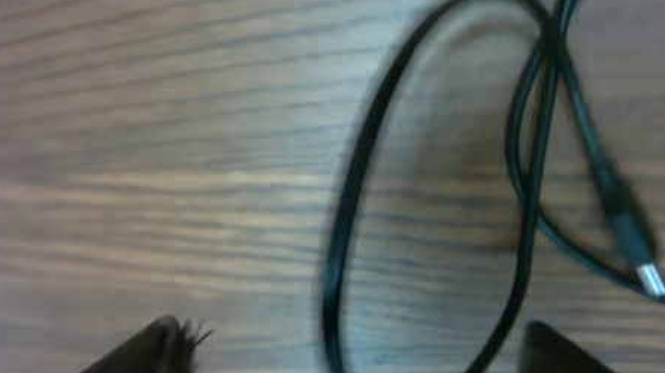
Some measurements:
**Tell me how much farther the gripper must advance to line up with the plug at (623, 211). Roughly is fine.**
roughly 8 cm

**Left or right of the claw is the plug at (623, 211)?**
right

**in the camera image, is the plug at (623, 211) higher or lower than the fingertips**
higher

